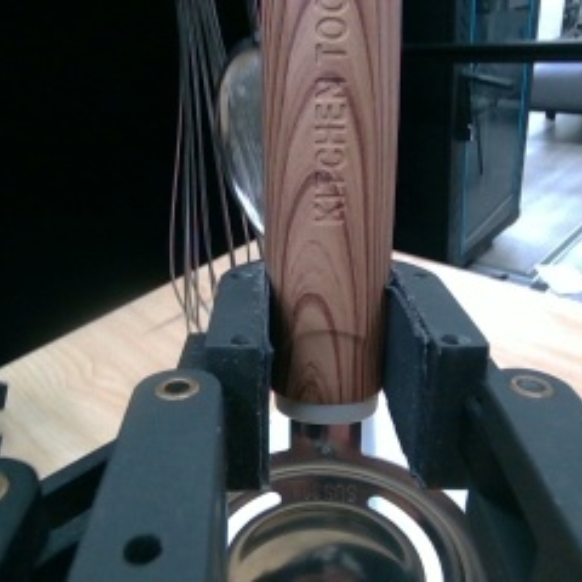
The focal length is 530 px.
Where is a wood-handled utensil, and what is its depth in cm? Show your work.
Location: (331, 183)
Edge pixels: (265, 213), (394, 213)
Apparent size = 394 - 265 = 129 px
Physical size ≈ 2.3 cm
Depth = focal length · physical size / apparent size = 530 · 2.3 / 129 = 9.4 cm
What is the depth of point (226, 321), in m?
0.083
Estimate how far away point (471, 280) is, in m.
0.556
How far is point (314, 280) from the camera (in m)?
0.093
